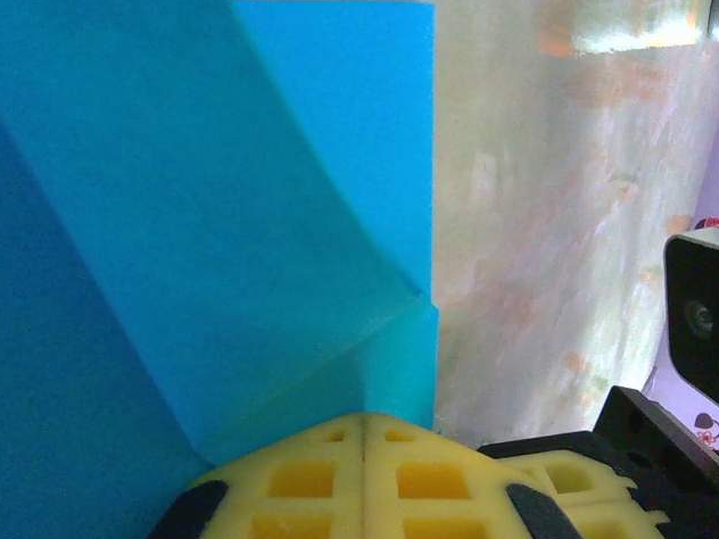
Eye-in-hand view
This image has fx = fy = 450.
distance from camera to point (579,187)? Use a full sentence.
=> Point (579,187) sits 17.2 cm from the camera.
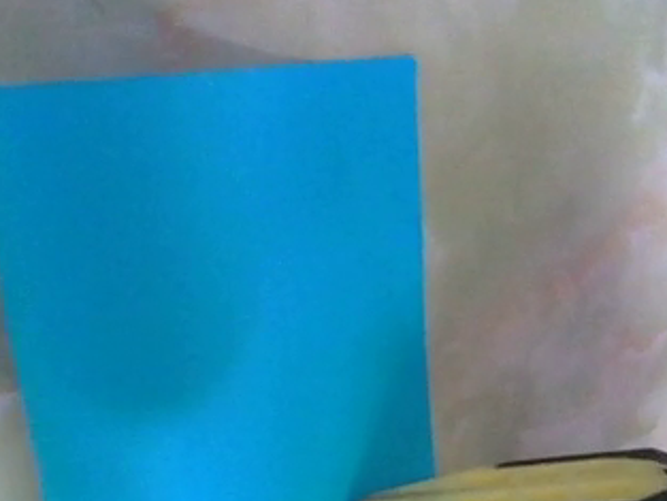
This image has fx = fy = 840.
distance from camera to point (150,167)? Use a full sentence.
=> Point (150,167) sits 13.5 cm from the camera.
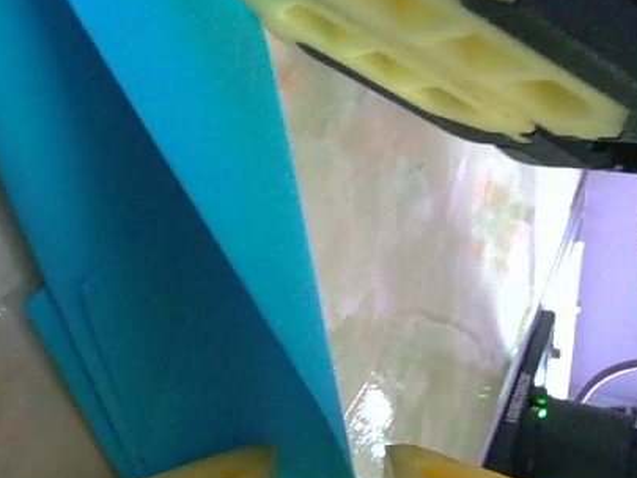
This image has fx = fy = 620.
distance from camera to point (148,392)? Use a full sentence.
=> Point (148,392) sits 8.1 cm from the camera.
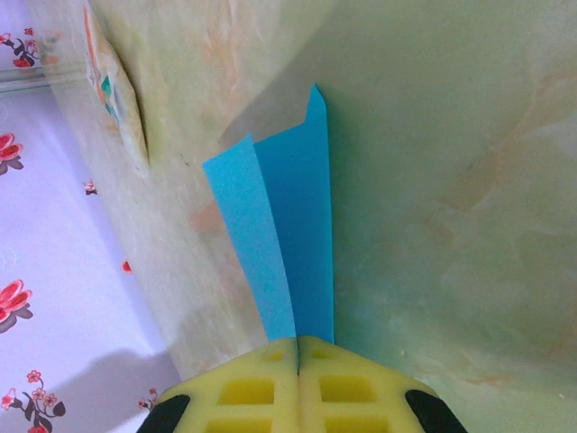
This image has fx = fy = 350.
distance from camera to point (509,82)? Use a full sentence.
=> Point (509,82) sits 6.1 cm from the camera.
